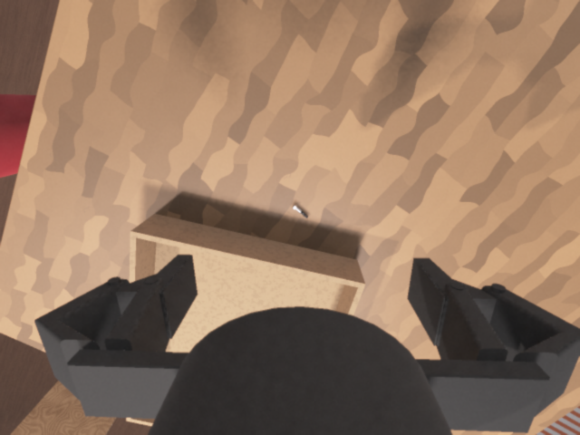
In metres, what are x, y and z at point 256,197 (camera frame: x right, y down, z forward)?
(-0.030, -0.018, 0.256)

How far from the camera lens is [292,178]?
248 millimetres

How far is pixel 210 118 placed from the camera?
9.19 inches

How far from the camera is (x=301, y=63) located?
0.216m

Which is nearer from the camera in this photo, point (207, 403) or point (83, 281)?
point (207, 403)

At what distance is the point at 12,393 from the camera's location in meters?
1.781

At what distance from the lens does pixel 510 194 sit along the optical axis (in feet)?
0.800

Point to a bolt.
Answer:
[299,210]

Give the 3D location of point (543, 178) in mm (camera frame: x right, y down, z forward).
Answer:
(209, -32, 238)

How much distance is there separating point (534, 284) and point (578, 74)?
18.0 cm

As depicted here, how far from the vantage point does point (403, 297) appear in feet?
0.942

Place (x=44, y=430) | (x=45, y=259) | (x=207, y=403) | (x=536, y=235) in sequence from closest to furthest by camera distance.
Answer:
(x=207, y=403) < (x=536, y=235) < (x=45, y=259) < (x=44, y=430)

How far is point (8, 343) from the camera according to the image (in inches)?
63.99

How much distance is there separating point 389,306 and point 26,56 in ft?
4.925

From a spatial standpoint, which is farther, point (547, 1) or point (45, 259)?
point (45, 259)

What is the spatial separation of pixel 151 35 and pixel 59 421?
1369 millimetres

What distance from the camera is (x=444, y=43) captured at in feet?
0.677

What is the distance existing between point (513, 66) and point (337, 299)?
237mm
